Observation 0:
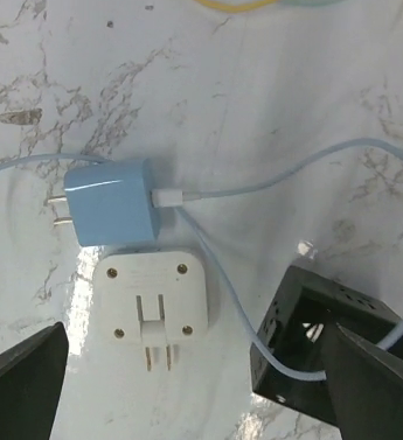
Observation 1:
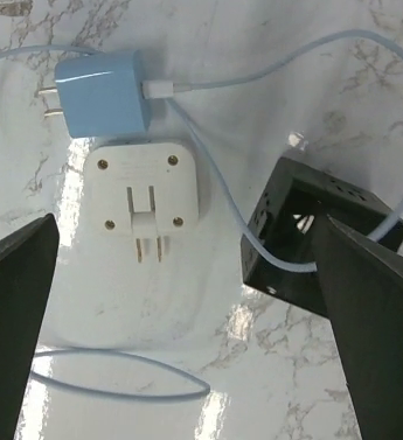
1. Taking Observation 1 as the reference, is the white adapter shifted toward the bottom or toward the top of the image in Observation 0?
Toward the bottom.
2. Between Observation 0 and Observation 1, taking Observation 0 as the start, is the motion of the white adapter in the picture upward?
Yes.
